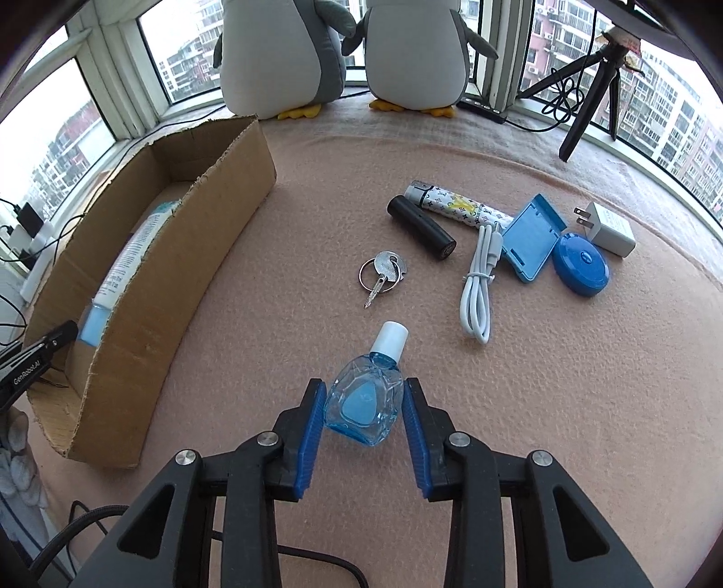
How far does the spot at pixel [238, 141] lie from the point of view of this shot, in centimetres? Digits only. 14.4
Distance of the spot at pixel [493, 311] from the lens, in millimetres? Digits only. 153
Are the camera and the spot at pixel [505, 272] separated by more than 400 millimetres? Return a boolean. false
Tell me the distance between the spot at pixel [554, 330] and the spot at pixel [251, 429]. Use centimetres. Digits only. 18.7
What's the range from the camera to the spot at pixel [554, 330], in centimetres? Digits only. 14.4
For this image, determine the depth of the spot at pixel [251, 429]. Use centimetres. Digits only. 13.3
